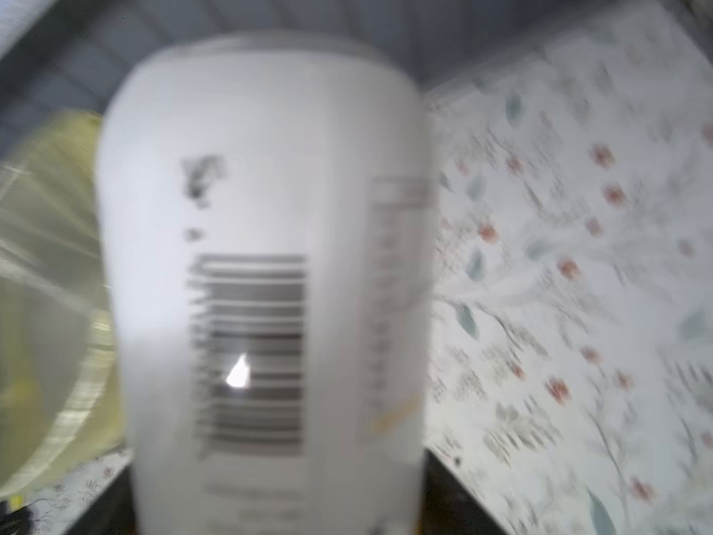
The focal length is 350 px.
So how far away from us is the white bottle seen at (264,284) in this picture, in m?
About 0.052 m from the camera.
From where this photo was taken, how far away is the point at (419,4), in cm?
Depth: 38.9 cm.
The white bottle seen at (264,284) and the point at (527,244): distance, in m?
My estimate is 0.384 m.
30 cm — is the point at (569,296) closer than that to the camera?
no
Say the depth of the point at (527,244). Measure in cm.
It's roughly 39.1 cm from the lens.
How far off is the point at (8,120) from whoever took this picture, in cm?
The depth is 33.3 cm.
